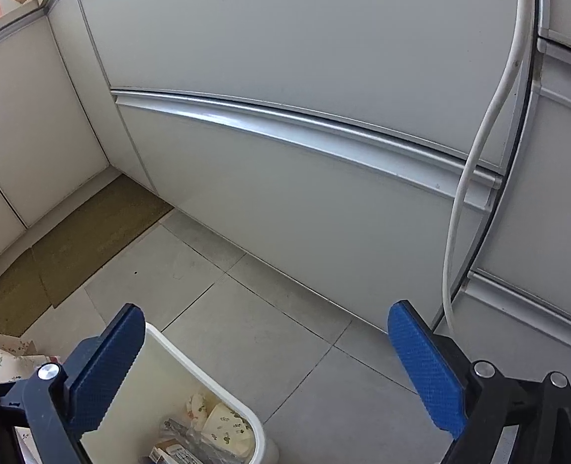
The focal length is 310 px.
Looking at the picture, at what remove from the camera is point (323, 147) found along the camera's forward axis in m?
0.292

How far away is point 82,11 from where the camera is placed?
0.413 metres

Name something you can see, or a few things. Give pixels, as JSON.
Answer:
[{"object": "bin", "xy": [198, 366]}, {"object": "white cable", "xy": [482, 142]}]

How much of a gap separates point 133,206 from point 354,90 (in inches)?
34.74

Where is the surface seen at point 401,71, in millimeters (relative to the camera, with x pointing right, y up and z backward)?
(87, 116, -192)

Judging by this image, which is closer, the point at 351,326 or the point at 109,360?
the point at 109,360

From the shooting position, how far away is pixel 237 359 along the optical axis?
54.0cm

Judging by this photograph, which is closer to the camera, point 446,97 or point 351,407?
point 446,97

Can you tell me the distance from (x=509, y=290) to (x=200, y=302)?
22.78 inches

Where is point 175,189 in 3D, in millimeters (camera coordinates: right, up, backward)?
(-249, 95, -661)

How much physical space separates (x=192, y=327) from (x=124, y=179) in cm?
72.3

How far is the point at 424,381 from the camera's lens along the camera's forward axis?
80 mm

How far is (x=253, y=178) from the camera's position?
1.360 ft

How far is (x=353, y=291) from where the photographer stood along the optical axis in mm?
434

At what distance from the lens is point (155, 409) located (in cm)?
38.3

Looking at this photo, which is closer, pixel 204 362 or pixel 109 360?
pixel 109 360

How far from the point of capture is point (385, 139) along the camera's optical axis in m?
0.237

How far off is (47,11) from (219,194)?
2.784 feet
